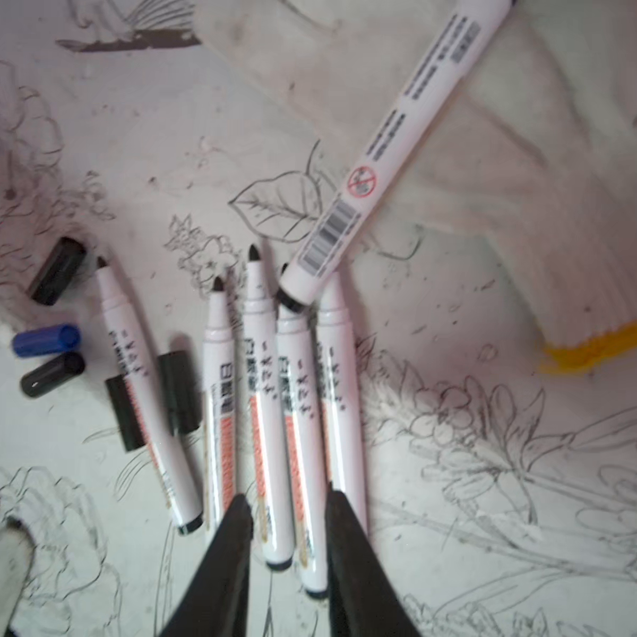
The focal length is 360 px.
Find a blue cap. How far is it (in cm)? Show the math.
Pixel: (56, 339)
Opposite edges: (12, 346), (80, 335)
Size in pixels = √((80 - 12)² + (346 - 335)²) = 69 px
Real size ≈ 3.6 cm
Depth = focal length · real size / size in pixels = 360 · 3.6 / 69 = 18.8 cm
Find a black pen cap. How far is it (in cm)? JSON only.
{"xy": [116, 388], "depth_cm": 17.0}
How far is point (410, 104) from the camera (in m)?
0.11
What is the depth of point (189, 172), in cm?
15.6
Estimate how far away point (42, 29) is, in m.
0.17
